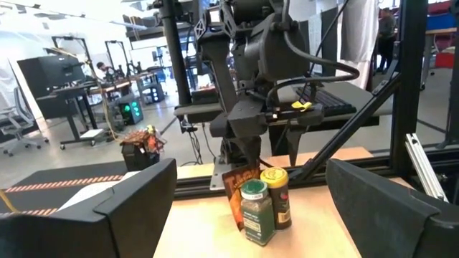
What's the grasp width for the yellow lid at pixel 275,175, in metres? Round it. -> 0.05 m
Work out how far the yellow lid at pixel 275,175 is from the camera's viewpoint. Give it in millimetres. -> 411 mm
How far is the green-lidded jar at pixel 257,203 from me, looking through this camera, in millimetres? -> 379 mm
